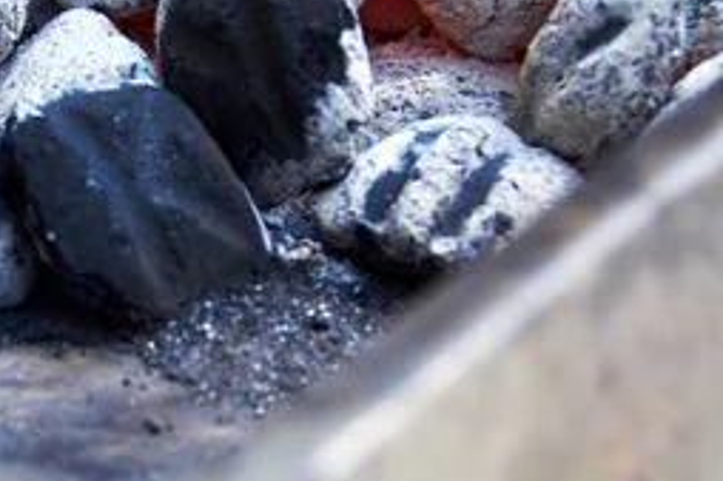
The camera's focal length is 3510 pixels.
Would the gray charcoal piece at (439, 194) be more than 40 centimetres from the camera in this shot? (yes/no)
yes

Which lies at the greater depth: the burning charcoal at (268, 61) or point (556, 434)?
Probably the burning charcoal at (268, 61).

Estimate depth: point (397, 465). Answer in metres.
I'd estimate 0.523 metres.

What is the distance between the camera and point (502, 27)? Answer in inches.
Its depth is about 32.6 inches.

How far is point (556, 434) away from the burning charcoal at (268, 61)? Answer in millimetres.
~230 millimetres

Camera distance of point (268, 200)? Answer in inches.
Around 30.8 inches.

